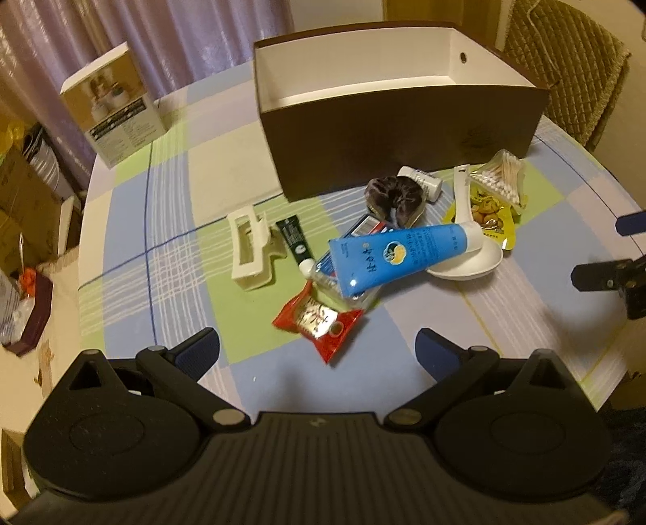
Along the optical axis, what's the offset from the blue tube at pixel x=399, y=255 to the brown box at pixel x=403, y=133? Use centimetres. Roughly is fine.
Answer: 5 cm.
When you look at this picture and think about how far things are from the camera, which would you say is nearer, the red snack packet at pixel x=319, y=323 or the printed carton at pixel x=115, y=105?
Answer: The red snack packet.
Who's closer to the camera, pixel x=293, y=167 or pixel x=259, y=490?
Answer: Pixel x=259, y=490.
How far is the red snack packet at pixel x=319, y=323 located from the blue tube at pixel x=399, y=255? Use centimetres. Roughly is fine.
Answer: 8 cm.
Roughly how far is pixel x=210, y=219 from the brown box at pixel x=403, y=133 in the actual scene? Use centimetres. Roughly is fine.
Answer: 24 cm.
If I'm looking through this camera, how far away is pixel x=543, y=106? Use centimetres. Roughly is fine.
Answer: 26 cm.
